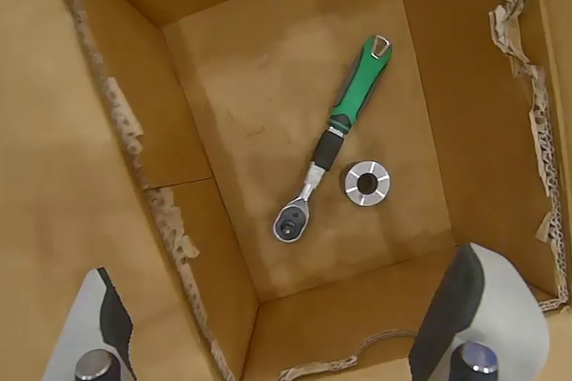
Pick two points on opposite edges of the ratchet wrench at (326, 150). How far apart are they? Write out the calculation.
Actual size ≈ 20.8 cm
Edges: (281, 241), (383, 38)
Apparent size = √((383 - 281)² + (241 - 38)²) = 227 px
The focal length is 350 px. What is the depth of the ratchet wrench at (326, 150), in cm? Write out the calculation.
Depth = focal length · actual size / apparent size = 350 · 20.8 / 227 = 32.1 cm
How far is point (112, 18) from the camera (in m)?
0.212
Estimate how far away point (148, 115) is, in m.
0.228
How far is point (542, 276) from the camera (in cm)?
22.5
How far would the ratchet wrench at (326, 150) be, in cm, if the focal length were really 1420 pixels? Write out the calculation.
Depth = focal length · actual size / apparent size = 1420 · 20.8 / 227 = 130.1 cm
